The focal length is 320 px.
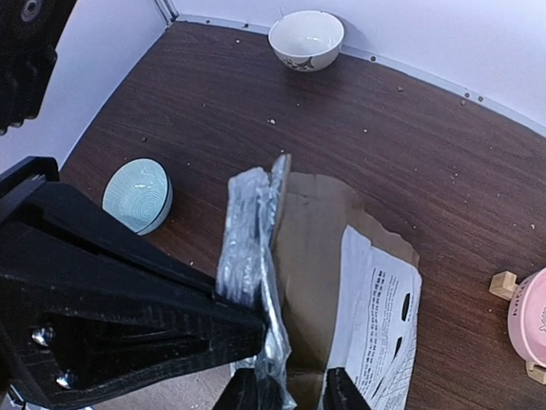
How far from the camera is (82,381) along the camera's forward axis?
0.080 m

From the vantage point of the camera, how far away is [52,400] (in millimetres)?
74

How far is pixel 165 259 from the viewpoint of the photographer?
8.7 cm

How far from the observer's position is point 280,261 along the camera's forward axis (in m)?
0.090

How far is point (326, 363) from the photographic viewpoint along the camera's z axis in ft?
0.302

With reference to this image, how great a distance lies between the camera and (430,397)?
306mm

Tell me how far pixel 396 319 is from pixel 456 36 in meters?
0.431

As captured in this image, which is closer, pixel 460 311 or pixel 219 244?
pixel 460 311

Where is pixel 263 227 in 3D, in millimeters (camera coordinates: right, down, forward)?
(-3, 6, 90)

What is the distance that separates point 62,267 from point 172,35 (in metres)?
0.698

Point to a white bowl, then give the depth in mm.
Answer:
(306, 38), 495 mm

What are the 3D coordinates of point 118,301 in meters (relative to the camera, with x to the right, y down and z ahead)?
(-0.038, 0.023, 0.070)

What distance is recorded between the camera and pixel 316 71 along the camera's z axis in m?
0.501

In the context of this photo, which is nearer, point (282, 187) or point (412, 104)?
point (282, 187)

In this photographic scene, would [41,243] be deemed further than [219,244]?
No

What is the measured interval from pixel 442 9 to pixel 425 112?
160 millimetres

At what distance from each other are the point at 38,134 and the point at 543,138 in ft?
2.972

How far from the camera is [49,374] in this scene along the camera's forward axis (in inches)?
2.76
